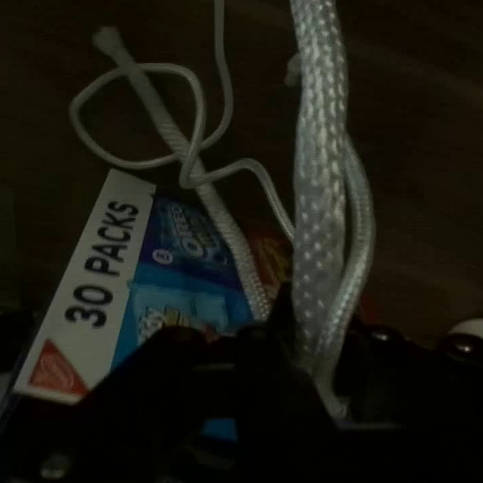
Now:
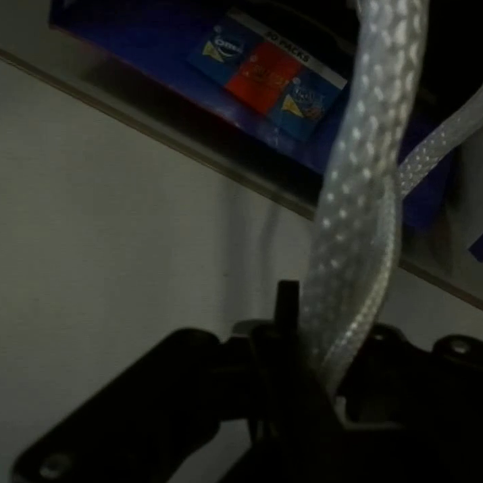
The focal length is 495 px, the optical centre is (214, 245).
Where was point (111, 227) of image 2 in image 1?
out of view
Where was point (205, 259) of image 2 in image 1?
out of view
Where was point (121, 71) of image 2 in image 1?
out of view
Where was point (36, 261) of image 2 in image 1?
out of view
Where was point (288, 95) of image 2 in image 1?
out of view
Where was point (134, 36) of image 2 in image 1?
out of view
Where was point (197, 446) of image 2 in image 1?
on the gripper
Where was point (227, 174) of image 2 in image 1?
out of view
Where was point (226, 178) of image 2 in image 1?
out of view
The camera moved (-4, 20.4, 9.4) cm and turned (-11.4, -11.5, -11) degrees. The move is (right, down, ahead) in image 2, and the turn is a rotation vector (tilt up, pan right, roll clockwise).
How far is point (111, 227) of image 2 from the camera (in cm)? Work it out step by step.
Match in image 1: out of view, so can't triangulate
Estimated depth ≈ 23.7 cm
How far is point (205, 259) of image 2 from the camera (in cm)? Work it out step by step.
Match in image 1: out of view, so can't triangulate
Estimated depth ≈ 24.4 cm
